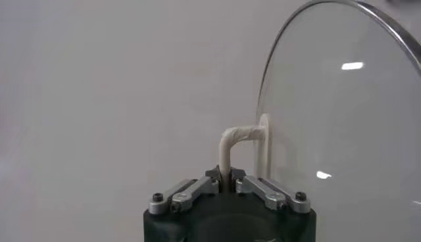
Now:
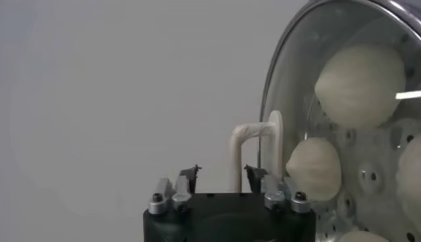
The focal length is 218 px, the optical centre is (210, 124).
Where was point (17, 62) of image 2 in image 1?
out of view
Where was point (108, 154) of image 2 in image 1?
[216, 23]
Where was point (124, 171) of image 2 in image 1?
[229, 38]
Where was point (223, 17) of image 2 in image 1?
out of view
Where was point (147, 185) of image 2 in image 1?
[249, 49]
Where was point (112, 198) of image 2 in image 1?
[219, 61]
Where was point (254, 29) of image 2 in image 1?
out of view
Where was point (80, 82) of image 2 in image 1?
out of view
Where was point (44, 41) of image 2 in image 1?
out of view
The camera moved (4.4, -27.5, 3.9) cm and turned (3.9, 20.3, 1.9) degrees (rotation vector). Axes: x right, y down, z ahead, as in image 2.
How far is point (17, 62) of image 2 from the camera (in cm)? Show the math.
Same point in image 1: out of view, so can't triangulate
Estimated depth ≈ 48.9 cm
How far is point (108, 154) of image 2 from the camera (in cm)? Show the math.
Same point in image 1: (216, 23)
Lens distortion: small
With the camera's turn undone = (216, 23) rotated by (-3.9, -20.3, -1.9) degrees = (134, 37)
Shift in y = 37 - 154 = -117 px
Pixels from centre = 37 - 124 = -87 px
Depth = (focal length * move down - pixels from centre * move ahead) / shift = (218 * (-27.5) - (-87) * 3.9) / (-117) = (-5995 - (-339.3)) / (-117) = -5655.7 / (-117) = 48.3 cm
